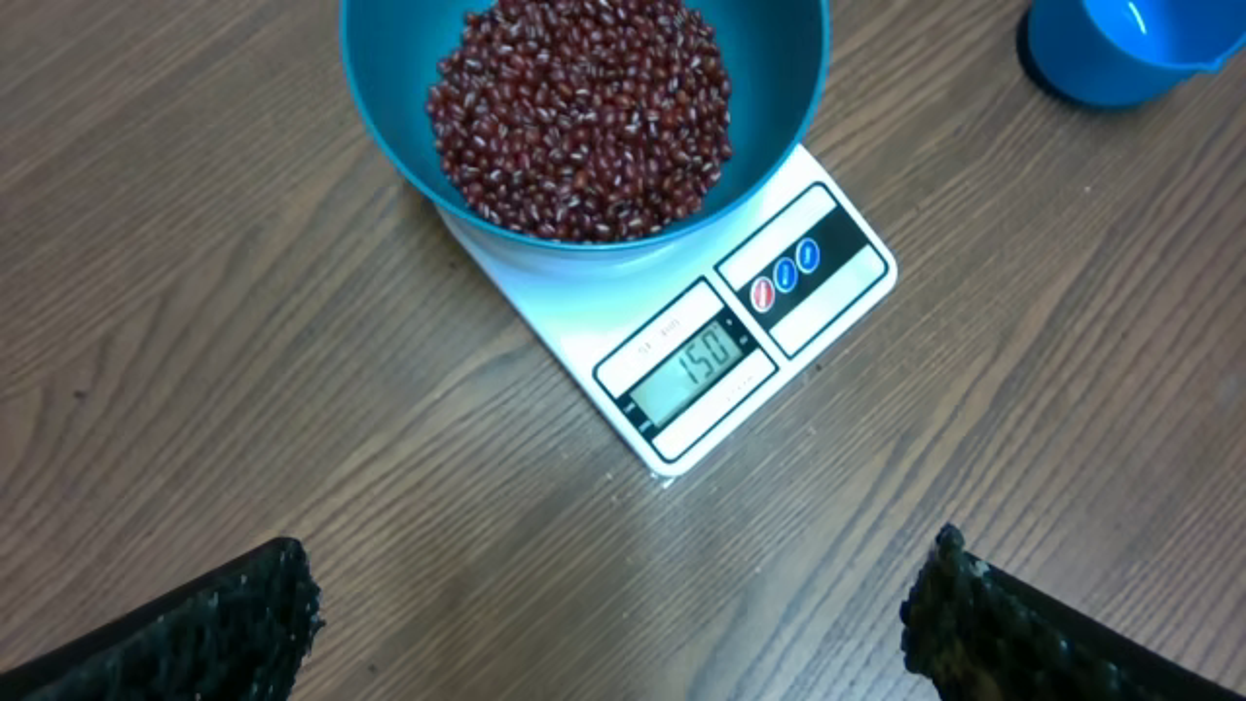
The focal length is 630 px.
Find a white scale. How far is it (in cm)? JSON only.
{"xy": [686, 328], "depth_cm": 28.4}
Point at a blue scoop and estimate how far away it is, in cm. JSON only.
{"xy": [1118, 49], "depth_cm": 28.5}
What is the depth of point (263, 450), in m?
0.285
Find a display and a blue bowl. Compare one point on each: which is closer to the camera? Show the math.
Display: pixel (676, 382), depth: about 28.3 cm
Blue bowl: pixel (400, 32), depth: about 24.1 cm
Comparison: 24.1 < 28.3
Closer to the camera: blue bowl
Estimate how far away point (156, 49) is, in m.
0.312
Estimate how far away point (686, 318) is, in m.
0.284
